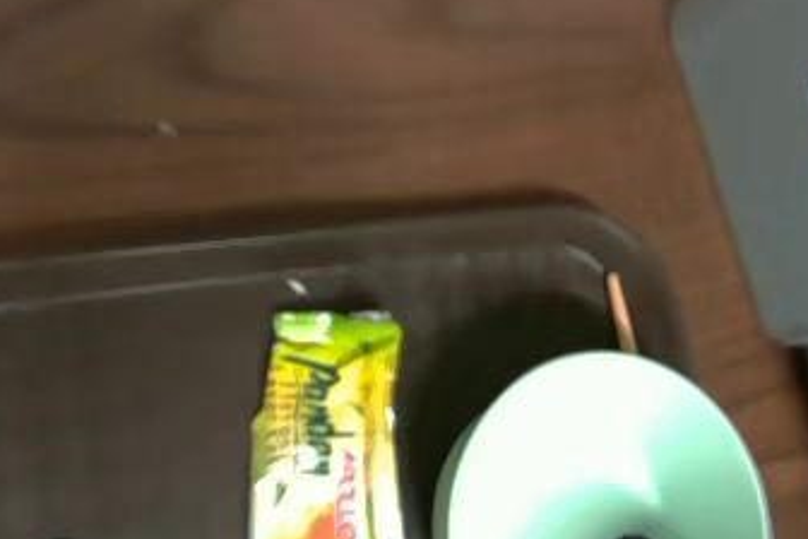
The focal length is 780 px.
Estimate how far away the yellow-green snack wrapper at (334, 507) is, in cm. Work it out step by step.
Real size ≈ 5.1 cm
Opposite edges: (251, 515), (399, 502)
Apparent size = √((399 − 251)² + (515 − 502)²) = 149 px
Depth = focal length × real size / apparent size = 780 × 5.1 / 149 = 26.7 cm
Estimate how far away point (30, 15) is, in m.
0.289
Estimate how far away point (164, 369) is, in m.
0.273
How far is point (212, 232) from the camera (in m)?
0.288
